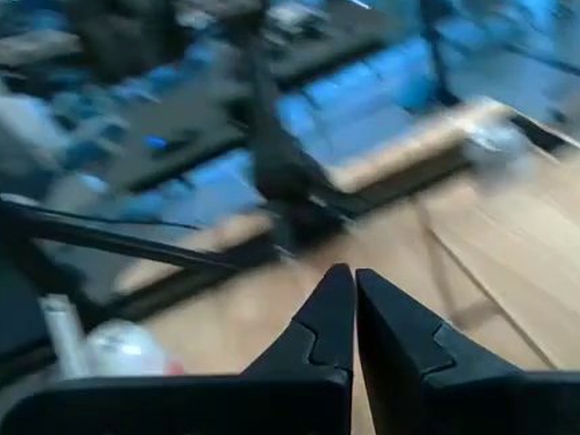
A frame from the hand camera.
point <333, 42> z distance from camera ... 990 mm
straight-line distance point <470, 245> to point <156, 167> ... 840 mm
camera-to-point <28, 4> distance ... 276 mm
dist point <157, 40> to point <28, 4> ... 79 mm
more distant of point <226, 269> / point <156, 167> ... point <156, 167>
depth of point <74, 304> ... 660 mm
